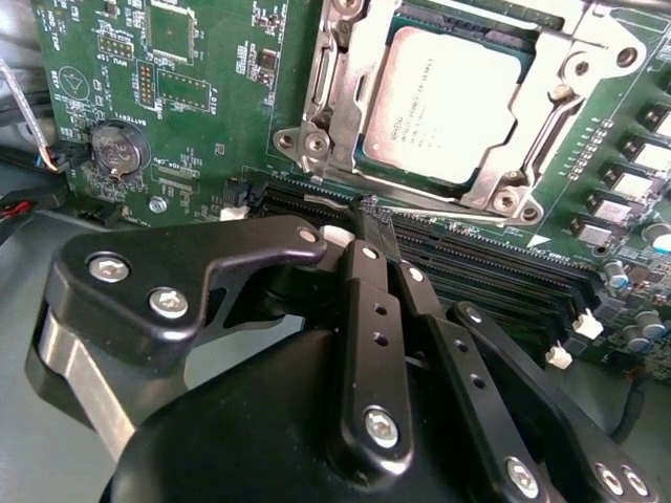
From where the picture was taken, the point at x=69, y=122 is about 17 centimeters away.
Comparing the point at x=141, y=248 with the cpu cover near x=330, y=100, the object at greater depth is the cpu cover near x=330, y=100.
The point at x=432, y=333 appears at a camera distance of 10 centimeters.
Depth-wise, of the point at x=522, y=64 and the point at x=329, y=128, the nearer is the point at x=522, y=64.
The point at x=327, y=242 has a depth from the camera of 12 centimeters.
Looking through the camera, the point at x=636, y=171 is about 13 centimeters away.
